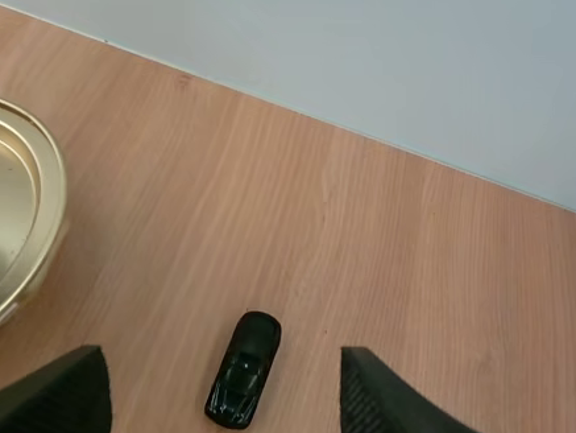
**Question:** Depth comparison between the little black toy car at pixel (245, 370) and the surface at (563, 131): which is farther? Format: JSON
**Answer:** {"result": "surface at (563, 131)"}

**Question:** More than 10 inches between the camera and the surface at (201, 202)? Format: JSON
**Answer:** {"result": true}

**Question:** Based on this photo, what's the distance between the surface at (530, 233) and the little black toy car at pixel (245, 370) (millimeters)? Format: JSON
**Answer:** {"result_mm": 270}

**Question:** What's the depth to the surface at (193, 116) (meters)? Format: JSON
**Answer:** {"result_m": 0.404}

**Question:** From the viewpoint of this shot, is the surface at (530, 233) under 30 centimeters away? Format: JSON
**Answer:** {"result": false}

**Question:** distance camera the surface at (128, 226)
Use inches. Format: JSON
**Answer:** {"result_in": 13.4}

